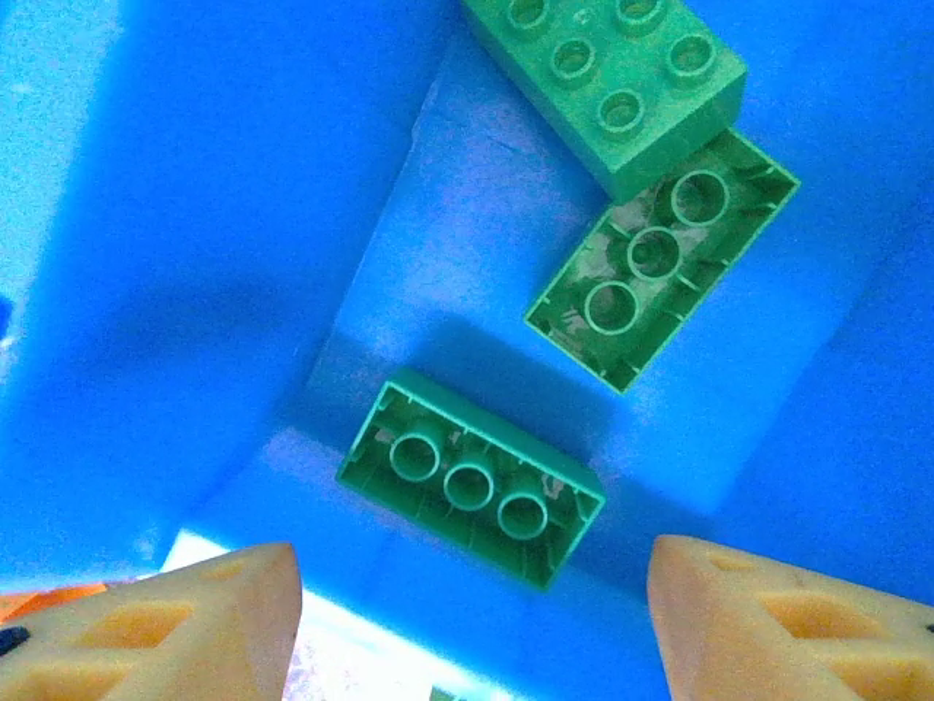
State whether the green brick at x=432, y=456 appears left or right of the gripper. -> left
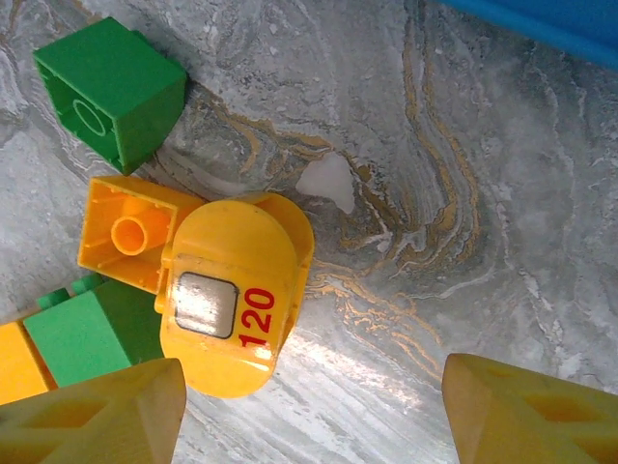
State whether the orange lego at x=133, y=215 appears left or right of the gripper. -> left
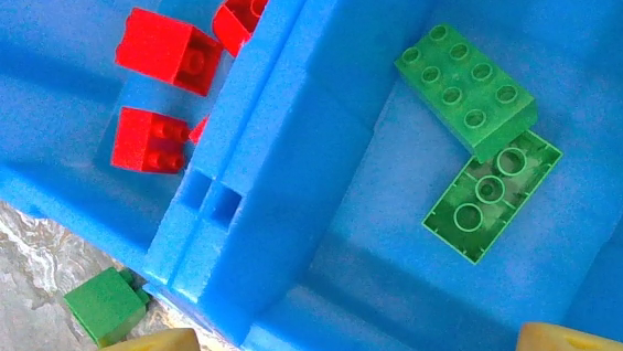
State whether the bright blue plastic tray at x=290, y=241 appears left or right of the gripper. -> left
